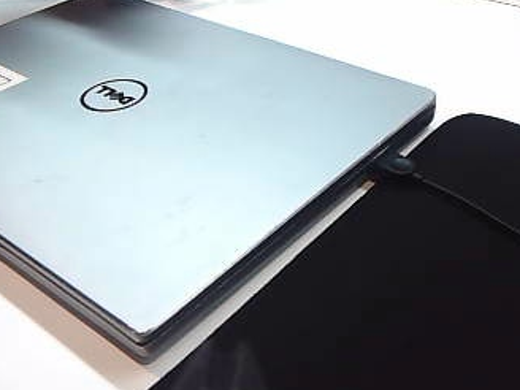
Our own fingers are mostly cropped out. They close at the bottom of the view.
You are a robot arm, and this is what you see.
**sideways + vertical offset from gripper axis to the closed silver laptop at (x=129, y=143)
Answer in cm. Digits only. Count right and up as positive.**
[-8.6, -14.6]

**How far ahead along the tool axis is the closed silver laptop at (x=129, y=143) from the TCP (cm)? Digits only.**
25.5

